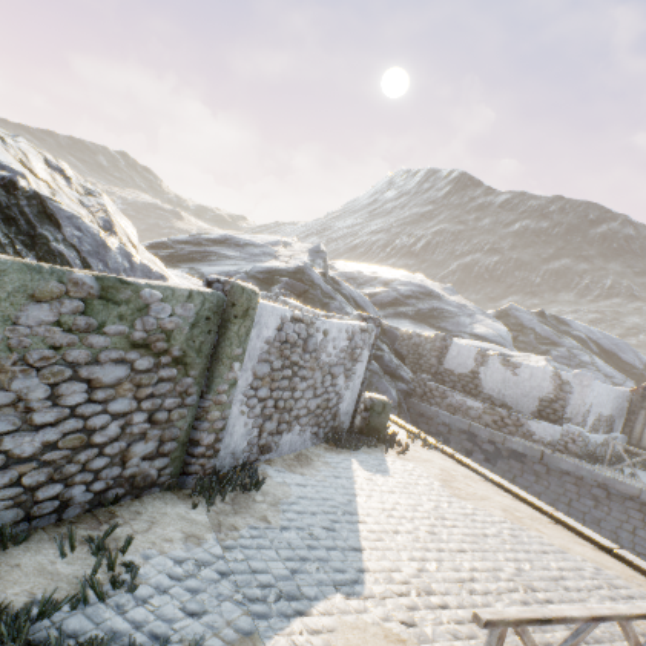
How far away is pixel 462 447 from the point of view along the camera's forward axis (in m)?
20.7

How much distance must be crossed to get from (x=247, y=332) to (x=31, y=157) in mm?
10950

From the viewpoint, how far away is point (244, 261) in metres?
27.9

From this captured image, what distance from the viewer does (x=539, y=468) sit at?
747 inches

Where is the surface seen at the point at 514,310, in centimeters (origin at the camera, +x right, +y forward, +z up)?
(1615, 4228, 99)

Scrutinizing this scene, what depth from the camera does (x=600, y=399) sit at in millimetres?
20726

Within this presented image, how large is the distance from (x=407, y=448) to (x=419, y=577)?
257 inches

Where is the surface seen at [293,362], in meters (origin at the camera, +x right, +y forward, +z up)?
(-0.58, 9.53, -0.79)

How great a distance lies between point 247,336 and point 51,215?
147 inches

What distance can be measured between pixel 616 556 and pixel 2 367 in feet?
35.4

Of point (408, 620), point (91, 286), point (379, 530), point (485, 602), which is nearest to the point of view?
point (91, 286)

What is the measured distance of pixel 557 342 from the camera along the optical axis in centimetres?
3968

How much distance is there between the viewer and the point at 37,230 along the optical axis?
7565mm

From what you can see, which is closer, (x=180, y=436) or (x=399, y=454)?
(x=180, y=436)

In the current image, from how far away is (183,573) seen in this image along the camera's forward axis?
5379 millimetres

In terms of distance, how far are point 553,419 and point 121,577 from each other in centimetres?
1875

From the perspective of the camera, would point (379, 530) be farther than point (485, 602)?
Yes

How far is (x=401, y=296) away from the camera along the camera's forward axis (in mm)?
33515

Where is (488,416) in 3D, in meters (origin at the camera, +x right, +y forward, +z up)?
(6.80, 20.54, -3.88)

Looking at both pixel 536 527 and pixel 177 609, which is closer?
pixel 177 609

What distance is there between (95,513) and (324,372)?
573 centimetres

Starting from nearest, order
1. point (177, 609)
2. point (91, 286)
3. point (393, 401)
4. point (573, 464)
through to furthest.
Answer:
point (177, 609)
point (91, 286)
point (573, 464)
point (393, 401)

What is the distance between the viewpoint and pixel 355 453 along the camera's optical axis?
11.7 metres
